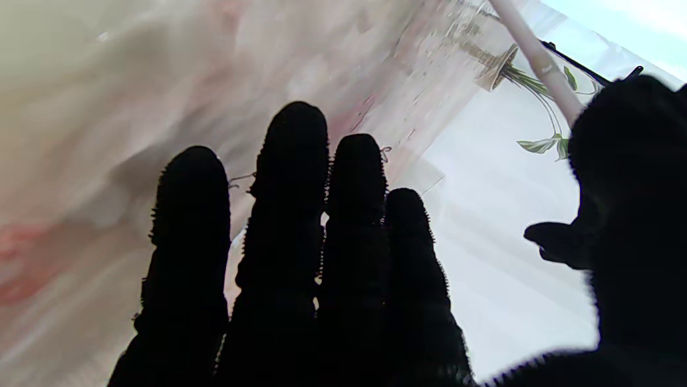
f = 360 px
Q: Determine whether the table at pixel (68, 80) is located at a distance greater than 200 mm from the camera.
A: no
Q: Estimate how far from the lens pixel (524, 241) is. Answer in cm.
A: 67.5 cm
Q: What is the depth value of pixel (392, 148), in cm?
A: 40.6 cm
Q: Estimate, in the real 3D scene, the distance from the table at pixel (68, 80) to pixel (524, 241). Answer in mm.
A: 728 mm
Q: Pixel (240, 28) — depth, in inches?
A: 4.0 in
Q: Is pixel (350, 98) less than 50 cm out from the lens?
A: yes
